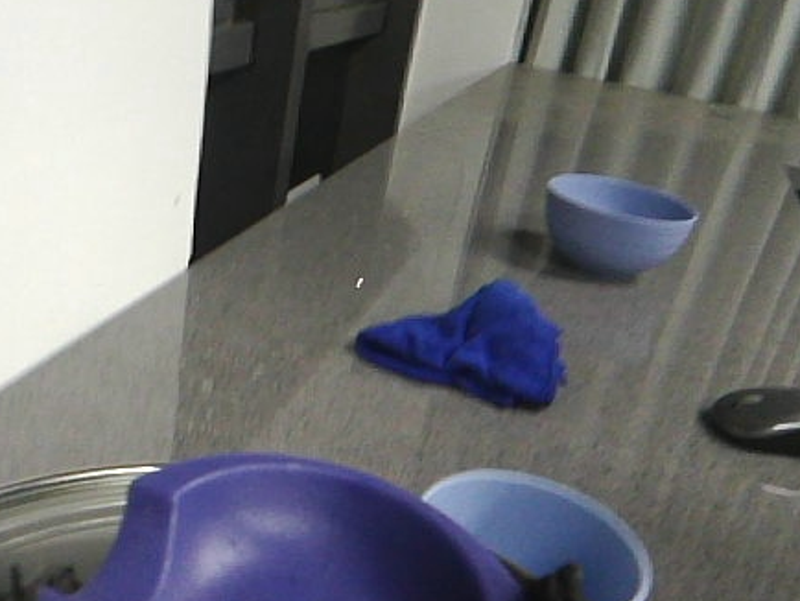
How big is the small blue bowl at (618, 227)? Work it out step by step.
True span ≈ 13.3 cm
Opposite edges: (546, 215), (686, 239)
Span in the image = sqrt((686 - 546)^2 + (239 - 215)^2) = 142 px
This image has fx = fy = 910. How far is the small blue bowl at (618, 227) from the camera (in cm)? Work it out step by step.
Depth = focal length * true span / span in the image = 910 * 13.3 / 142 = 85.2 cm
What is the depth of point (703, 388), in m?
0.721
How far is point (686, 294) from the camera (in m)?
0.910
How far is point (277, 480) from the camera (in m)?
0.128
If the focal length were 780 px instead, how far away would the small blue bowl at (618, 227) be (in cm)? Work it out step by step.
Depth = focal length * true span / span in the image = 780 * 13.3 / 142 = 73.1 cm
